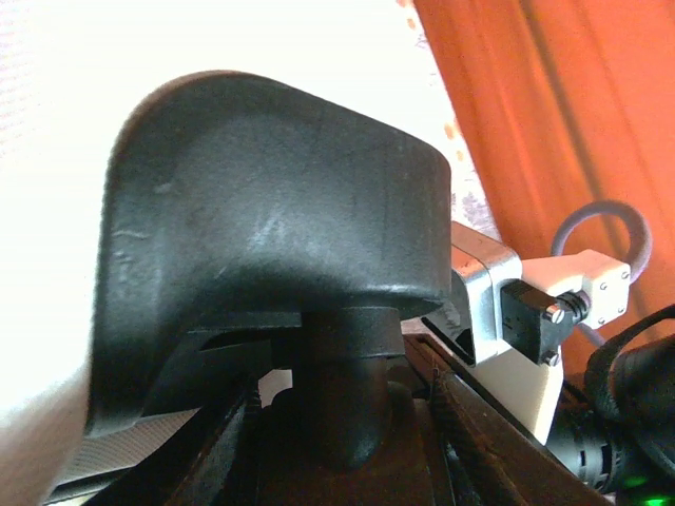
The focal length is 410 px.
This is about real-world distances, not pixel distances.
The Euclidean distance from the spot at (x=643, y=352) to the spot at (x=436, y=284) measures 12.5cm.
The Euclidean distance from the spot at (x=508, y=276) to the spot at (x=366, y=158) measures 7.5cm.
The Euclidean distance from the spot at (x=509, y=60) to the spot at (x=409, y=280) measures 59.2cm.
